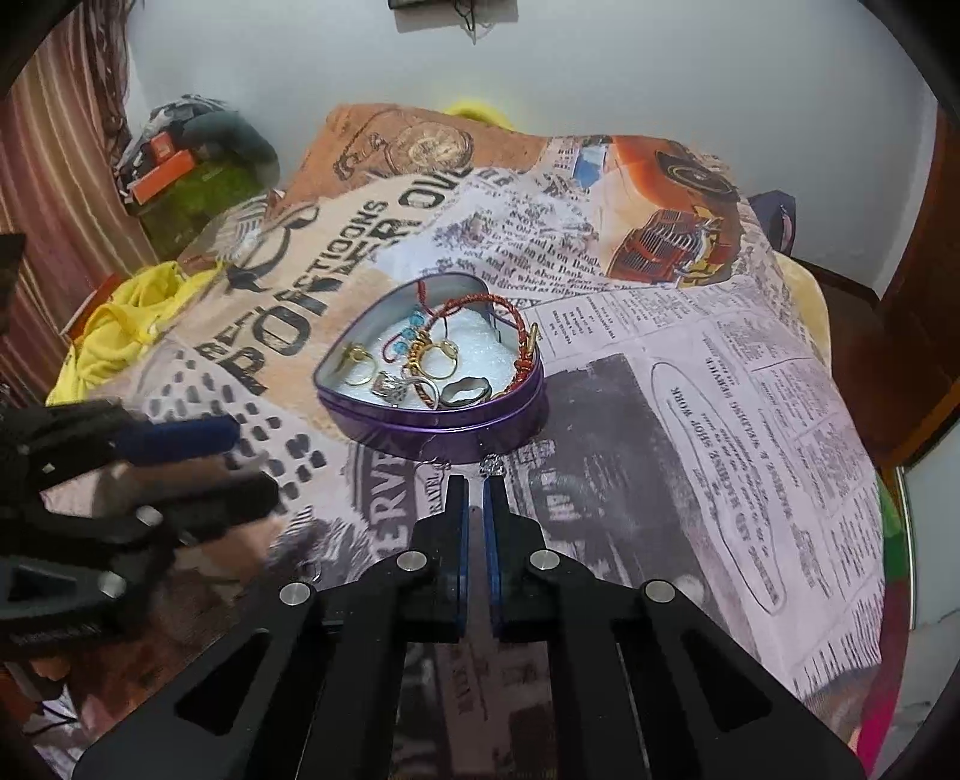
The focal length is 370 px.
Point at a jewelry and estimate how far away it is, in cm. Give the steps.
Position in the image: (471, 383)
Opposite edges: (438, 400), (490, 385)
Size in the image = sqrt((490 - 438)^2 + (400 - 385)^2) = 54 px
Actual size: about 2.3 cm
Depth = focal length * actual size / size in the image = 370 * 2.3 / 54 = 15.8 cm
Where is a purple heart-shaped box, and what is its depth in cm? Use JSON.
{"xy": [495, 426], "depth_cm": 14.4}
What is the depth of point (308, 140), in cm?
118.2
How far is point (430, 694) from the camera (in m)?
0.10
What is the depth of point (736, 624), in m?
0.09
